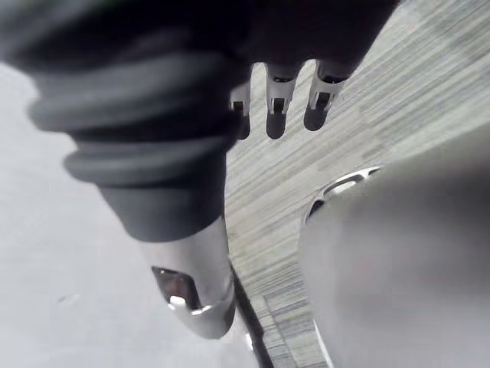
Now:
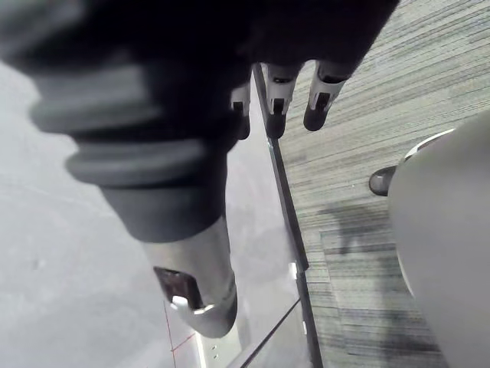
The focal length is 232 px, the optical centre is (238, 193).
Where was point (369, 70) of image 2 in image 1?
[261, 157]
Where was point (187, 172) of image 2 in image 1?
on the gripper
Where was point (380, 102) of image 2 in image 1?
[275, 179]
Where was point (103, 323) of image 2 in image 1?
out of view
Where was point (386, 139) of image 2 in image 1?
[287, 207]
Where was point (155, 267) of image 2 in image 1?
on the gripper
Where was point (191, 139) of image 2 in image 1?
on the gripper
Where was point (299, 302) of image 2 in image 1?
out of view
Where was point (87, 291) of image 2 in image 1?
out of view
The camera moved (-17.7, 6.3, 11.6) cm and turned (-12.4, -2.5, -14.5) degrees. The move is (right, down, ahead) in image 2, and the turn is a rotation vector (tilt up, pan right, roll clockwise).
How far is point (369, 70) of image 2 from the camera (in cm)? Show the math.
Match in image 1: (261, 157)
Lens distortion: small
Corrected for the turn = (261, 157) rotated by (12.4, 2.5, 14.5) degrees = (288, 112)
Shift in x = 288 - 369 = -81 px
Pixels from centre = 288 - 238 = 50 px
Depth = (focal length * move right - pixels from centre * move ahead) / shift = (232 * (-17.7) - 50 * 11.6) / (-81) = (-4106.4 - 580) / (-81) = -4686.4 / (-81) = 57.9 cm
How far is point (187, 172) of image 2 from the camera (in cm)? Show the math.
Match in image 1: it moves with the camera, so can't triangulate
Depth: about 5.1 cm
